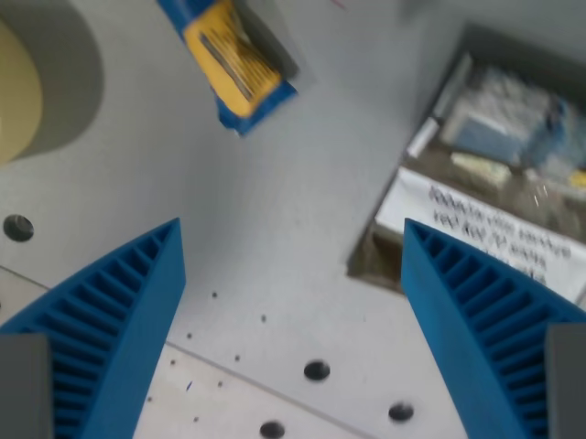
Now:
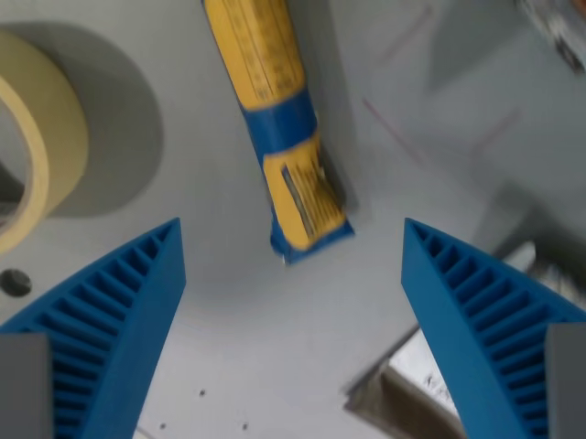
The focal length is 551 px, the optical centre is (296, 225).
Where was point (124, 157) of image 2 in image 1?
[71, 80]
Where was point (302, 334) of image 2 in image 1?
[286, 213]
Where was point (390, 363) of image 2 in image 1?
[377, 221]
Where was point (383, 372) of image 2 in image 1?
[373, 232]
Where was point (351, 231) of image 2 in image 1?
[294, 92]
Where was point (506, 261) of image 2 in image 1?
[451, 80]
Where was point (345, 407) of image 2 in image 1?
[348, 275]
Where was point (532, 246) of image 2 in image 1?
[468, 55]
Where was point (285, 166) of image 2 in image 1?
[202, 34]
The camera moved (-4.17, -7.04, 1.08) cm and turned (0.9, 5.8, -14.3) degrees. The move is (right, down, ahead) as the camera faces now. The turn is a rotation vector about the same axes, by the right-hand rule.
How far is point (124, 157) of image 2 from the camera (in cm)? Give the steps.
Match in image 1: (71, 80)
Lens distortion: small
Corrected for the turn = (71, 80) rotated by (-0.9, -5.8, 14.3) degrees = (49, 23)
Shift in y = 23 − 157 = -134 px
Pixels from centre = 23 − 225 = -202 px
Depth = (focal length × move down − pixels from centre × move ahead) / shift = (551 × (-7.04) − (-202) × 1.08) / (-134) = (-3879.04 − (-218.16)) / (-134) = -3660.88 / (-134) = 27.3 cm
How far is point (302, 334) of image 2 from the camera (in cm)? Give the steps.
Match in image 1: (286, 213)
Lens distortion: small
Corrected for the turn = (286, 213) rotated by (-0.9, -5.8, 14.3) degrees = (233, 212)
Shift in y = 212 − 334 = -122 px
Pixels from centre = 212 − 225 = -13 px
Depth = (focal length × move down − pixels from centre × move ahead) / shift = (551 × (-7.04) − (-13) × 1.08) / (-122) = (-3879.04 − (-14.04)) / (-122) = -3865 / (-122) = 31.7 cm
